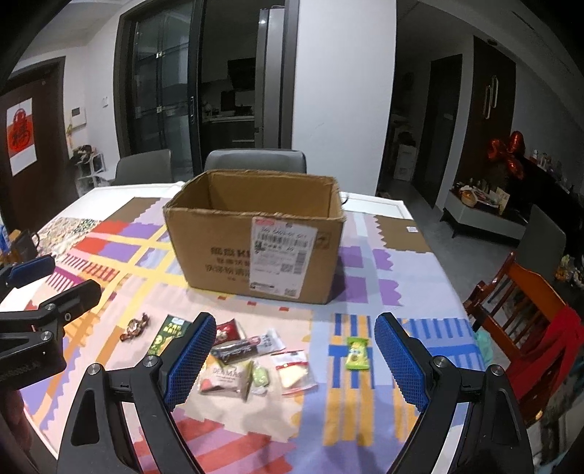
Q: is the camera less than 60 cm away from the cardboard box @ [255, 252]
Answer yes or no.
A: yes
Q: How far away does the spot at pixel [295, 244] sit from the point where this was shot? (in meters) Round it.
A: 0.27 m.
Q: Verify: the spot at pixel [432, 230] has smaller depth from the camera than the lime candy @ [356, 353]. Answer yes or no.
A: no
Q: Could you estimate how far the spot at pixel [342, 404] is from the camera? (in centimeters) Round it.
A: Roughly 22 cm.
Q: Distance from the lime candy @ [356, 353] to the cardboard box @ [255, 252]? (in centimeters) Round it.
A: About 19 cm apart.
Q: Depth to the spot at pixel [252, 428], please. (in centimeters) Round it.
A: I'd estimate 19 cm.
